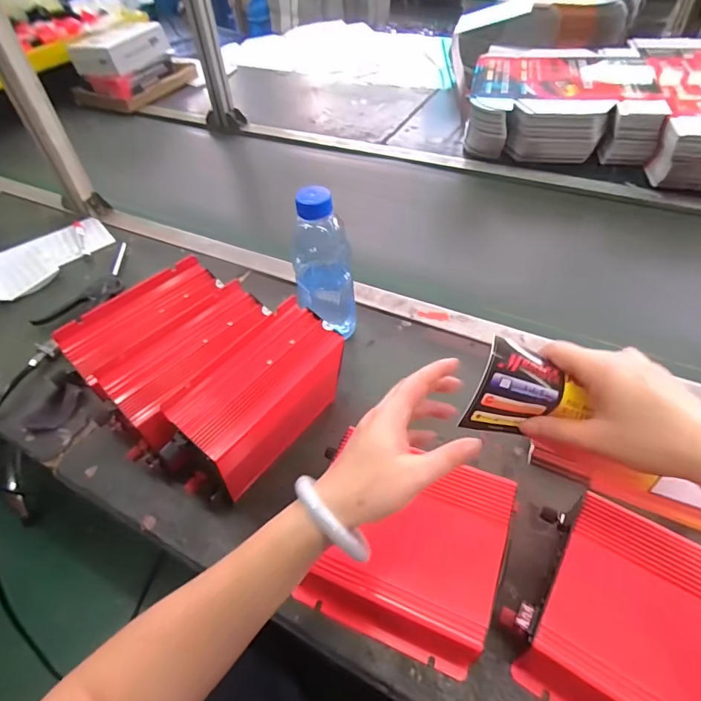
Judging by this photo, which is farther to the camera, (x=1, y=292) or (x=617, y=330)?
(x=617, y=330)

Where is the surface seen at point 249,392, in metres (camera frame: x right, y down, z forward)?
(-0.093, 0.039, 0.408)

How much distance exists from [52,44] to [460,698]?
5.046 ft

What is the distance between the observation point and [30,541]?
1.177 metres

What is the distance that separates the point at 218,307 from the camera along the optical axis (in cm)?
45.9

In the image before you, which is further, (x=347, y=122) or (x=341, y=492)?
(x=347, y=122)

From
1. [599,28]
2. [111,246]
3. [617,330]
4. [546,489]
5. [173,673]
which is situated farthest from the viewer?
[599,28]

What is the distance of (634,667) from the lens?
1.053ft

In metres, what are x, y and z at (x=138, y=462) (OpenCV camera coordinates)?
(-0.233, 0.123, 0.488)

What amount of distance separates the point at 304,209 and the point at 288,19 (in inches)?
79.97

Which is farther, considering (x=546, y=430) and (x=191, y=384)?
(x=191, y=384)

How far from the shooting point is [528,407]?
1.117ft

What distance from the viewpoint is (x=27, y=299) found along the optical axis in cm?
71.2

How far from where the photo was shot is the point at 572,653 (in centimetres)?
32.7

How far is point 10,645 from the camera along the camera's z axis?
46.46 inches

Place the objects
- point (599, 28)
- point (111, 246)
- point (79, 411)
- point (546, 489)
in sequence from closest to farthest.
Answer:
1. point (546, 489)
2. point (79, 411)
3. point (111, 246)
4. point (599, 28)

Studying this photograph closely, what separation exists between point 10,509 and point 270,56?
152.8cm

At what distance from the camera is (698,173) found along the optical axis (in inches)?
28.36

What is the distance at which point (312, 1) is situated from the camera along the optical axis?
1.915m

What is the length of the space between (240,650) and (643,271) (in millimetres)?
884

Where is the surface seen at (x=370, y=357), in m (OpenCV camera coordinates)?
(0.027, 0.010, 0.600)

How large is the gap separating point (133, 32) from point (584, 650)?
5.069 feet

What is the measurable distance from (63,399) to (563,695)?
1.997 feet
